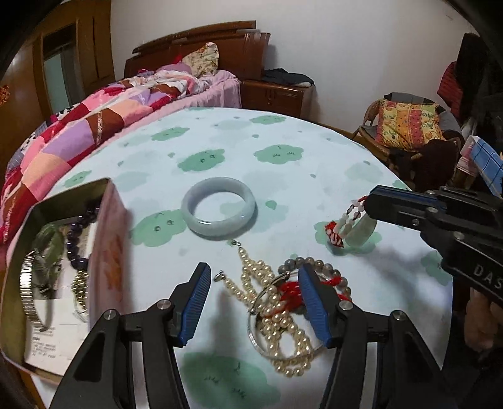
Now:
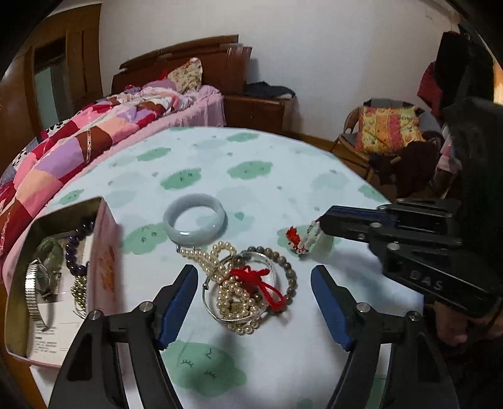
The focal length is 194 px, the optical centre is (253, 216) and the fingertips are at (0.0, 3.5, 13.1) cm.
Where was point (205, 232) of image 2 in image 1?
[231, 222]
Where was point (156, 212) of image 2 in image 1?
[173, 197]
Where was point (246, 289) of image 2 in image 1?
[283, 295]
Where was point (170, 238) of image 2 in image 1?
[189, 228]
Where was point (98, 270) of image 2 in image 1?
[102, 263]
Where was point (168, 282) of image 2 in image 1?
[184, 279]
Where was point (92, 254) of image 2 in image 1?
[95, 244]
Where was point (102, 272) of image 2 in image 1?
[107, 267]
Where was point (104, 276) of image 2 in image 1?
[109, 271]
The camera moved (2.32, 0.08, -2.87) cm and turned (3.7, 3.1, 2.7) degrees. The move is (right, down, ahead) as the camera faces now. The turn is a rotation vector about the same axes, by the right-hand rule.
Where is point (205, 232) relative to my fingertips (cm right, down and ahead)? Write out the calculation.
In image 1: (231, 222)
Lens distortion: too large to triangulate
Depth: about 19.6 cm
Right of the camera: about -5.0 cm
Down from the camera: about 1.6 cm
From the fingertips = (right, down, depth) - fingertips = (-5.0, 1.6, 19.6) - (0.0, 3.5, 13.1) = (-5.0, -1.9, 6.5) cm
If I closed now, would that point be between the fingertips? no
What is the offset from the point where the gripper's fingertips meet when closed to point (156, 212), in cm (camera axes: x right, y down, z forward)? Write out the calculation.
In image 1: (173, 197)
Lens distortion: small
Corrected for the turn = (173, 197) rotated by (-3.7, -3.1, -2.7) degrees = (160, 213)
Disparity in x = 160 - 156 = 4 px, too small to triangulate
Depth: about 22.8 cm
Right of the camera: about -12.5 cm
Down from the camera: about -0.5 cm
From the fingertips = (right, down, depth) - fingertips = (-12.5, -0.5, 22.8) - (0.0, 3.5, 13.1) = (-12.5, -4.0, 9.7) cm
If I closed now, would that point be between the fingertips? no
